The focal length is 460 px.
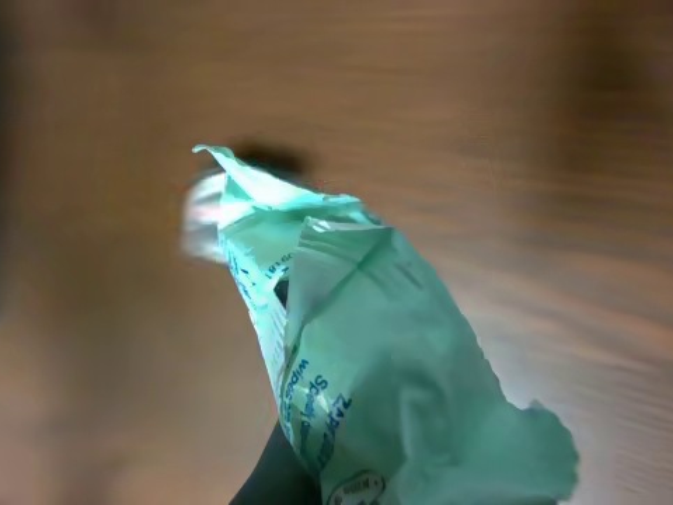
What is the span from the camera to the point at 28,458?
487mm

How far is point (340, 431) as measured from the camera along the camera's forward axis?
0.227 ft

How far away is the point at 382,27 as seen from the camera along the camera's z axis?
10.04 inches

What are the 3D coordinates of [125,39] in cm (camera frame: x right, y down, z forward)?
(-16.3, -16.5, 35.1)

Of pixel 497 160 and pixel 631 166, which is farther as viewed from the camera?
pixel 497 160

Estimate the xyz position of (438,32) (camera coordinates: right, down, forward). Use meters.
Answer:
(0.054, -0.117, 0.241)

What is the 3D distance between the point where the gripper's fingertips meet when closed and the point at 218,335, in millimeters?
261

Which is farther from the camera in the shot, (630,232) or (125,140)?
(125,140)

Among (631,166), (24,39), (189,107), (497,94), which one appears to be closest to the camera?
(631,166)

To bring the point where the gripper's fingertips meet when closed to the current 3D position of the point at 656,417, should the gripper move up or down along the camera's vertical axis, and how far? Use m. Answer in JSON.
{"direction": "down", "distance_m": 0.044}

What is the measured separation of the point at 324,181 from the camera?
28.3 centimetres

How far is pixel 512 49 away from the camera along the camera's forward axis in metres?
0.225

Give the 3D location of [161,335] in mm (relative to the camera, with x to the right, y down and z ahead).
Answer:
(-141, 67, 368)

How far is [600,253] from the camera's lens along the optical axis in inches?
8.55

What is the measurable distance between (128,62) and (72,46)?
72 mm

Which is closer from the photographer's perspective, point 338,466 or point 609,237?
point 338,466

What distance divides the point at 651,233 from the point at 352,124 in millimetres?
164

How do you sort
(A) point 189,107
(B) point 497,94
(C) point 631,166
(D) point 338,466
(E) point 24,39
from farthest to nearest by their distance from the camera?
(E) point 24,39 → (A) point 189,107 → (B) point 497,94 → (C) point 631,166 → (D) point 338,466

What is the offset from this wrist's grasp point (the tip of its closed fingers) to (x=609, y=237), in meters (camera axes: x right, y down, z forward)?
(0.130, -0.041, 0.120)

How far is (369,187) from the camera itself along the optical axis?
0.270 meters

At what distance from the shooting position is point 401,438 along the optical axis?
6.8 centimetres

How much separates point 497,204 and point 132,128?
0.925 ft

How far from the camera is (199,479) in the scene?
1.201 feet

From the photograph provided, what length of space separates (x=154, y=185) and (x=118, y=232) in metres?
0.059

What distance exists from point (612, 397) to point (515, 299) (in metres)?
0.065

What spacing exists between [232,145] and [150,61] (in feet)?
0.331

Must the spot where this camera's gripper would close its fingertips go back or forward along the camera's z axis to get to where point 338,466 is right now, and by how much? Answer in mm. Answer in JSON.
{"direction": "back", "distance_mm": 34}
